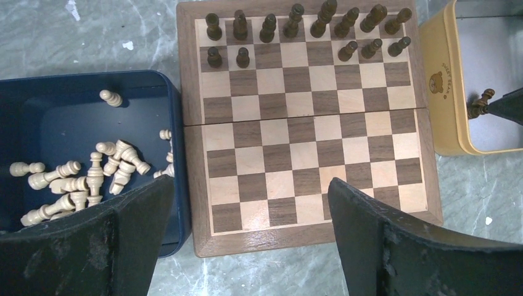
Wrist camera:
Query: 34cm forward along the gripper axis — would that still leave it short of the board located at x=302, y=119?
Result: no
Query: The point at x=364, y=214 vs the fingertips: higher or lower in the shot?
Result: lower
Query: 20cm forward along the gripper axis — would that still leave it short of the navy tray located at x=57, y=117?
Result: no
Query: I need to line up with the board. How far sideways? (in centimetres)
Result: 5.2cm to the right
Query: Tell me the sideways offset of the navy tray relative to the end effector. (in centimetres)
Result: 23.0cm to the left
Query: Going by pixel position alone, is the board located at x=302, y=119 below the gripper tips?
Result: no
